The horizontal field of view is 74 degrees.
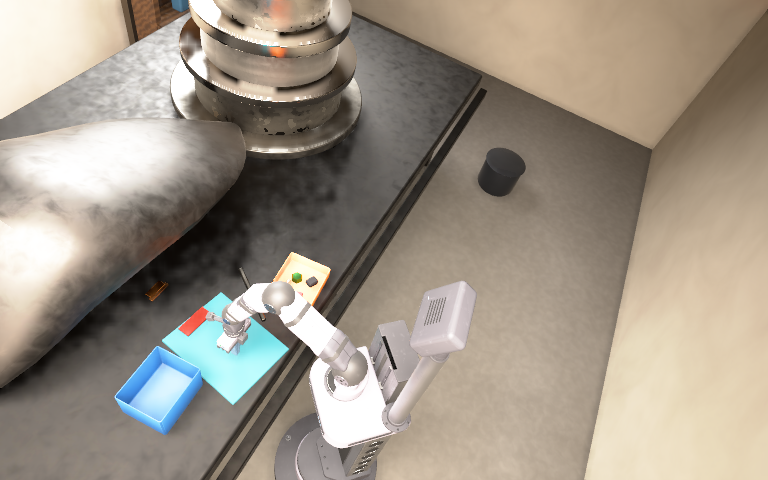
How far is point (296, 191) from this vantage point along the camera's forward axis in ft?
7.884

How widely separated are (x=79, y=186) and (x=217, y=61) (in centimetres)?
102.5

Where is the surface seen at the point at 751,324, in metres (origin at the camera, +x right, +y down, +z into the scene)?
(1.409, 0.324, 1.966)

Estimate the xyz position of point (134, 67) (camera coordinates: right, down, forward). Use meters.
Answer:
(-1.313, -0.908, 2.698)

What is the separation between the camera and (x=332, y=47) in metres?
2.315

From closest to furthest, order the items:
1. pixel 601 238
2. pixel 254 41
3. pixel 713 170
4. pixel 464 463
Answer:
pixel 254 41
pixel 464 463
pixel 713 170
pixel 601 238

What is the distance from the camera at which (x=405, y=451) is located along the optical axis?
2552mm

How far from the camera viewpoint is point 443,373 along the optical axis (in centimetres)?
284.9

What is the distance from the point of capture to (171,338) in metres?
1.852

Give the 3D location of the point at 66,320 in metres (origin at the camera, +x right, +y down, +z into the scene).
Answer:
(-0.936, 0.237, 1.511)

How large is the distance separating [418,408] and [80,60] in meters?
3.179

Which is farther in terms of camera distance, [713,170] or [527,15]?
[527,15]

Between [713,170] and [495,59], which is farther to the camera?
[495,59]

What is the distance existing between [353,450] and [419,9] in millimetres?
3942

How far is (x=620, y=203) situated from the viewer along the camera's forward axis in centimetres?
403.2

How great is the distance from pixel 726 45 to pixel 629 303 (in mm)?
2148

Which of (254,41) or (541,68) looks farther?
(541,68)

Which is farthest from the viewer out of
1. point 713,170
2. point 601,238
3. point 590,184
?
point 590,184

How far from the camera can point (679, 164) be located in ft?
12.058

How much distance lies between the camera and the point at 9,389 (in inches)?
65.08

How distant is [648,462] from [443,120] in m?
1.965

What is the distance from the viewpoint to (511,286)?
3.315 meters

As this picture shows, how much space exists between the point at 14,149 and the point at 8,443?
0.902 m
